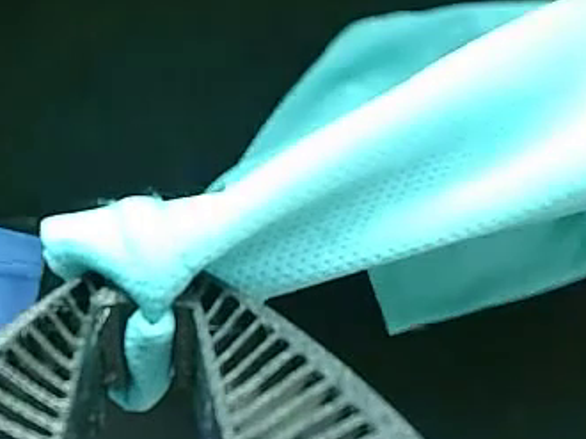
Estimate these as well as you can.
[request] How far is the spot at x=519, y=427 away from the spot at x=256, y=50? Report lengths in cm.
[reply] 19.9cm.
[request] How far does the spot at x=567, y=379 lie from the point of view of this shot? Report lengths in cm.
[reply] 34.5cm.
[request] How far does the spot at x=308, y=411 lie from the point of view of this shot? Report lengths in cm.
[reply] 10.0cm.
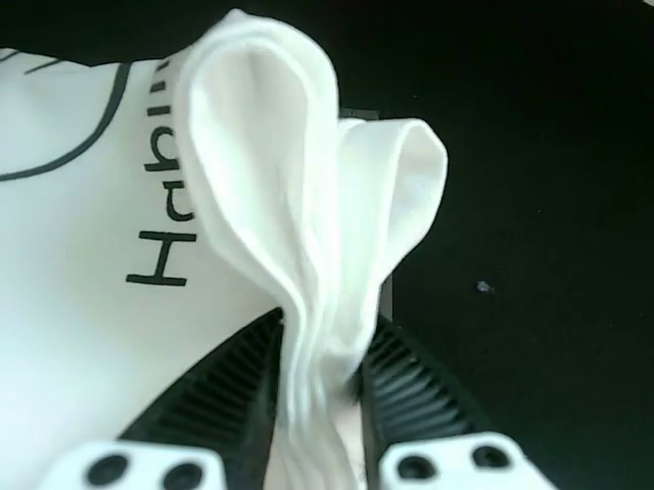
[request] How far is the spot at x=515, y=142 away from the spot at x=533, y=254? Report lengths in cm.
[reply] 6.4cm.
[request] How far does the spot at x=533, y=254 lie from the point of view of this shot? Report lengths in cm.
[reply] 25.8cm.
[request] How far does the spot at x=612, y=240 lie from the point of view of this shot? Report lengths in cm.
[reply] 28.1cm.
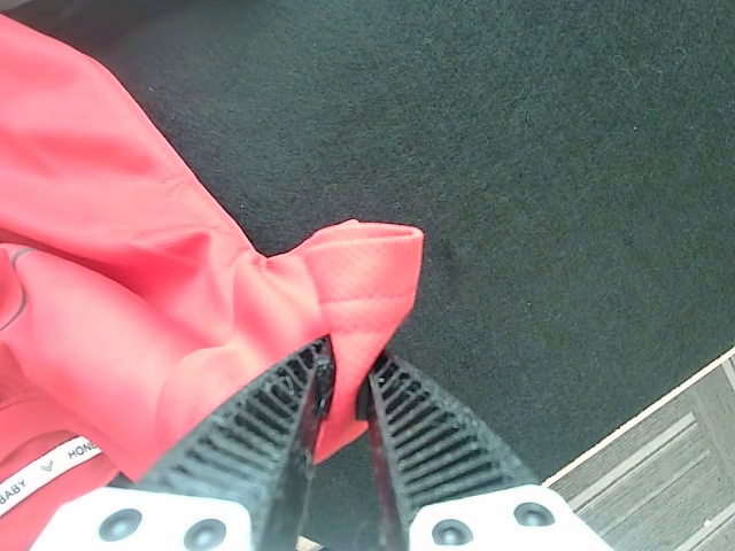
[request] How far is the spot at x=304, y=215 away from the spot at x=391, y=194? Report lengths in cm.
[reply] 4.2cm.
[request] How far does the spot at x=207, y=495 lie from the point of view of this shot? Report lengths in cm.
[reply] 8.1cm.
[request] How far does the spot at x=407, y=193 lie from the point of view of this shot? Report lengths in cm.
[reply] 24.9cm.
